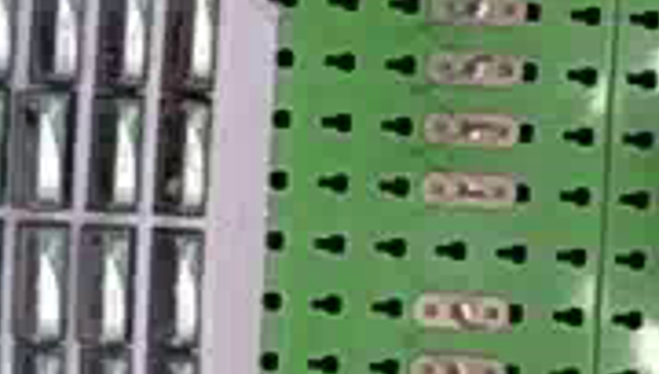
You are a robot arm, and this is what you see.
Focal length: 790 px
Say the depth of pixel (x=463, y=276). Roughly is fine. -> 76 centimeters
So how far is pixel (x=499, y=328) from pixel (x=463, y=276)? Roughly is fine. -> 6 centimeters
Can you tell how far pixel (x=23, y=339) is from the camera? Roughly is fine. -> 62 centimeters
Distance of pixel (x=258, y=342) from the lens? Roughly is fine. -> 78 centimeters
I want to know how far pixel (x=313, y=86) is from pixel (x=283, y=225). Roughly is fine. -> 14 centimeters
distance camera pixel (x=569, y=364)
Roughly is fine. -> 75 centimeters
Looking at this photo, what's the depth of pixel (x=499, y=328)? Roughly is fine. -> 76 centimeters
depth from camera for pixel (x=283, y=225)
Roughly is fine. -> 78 centimeters
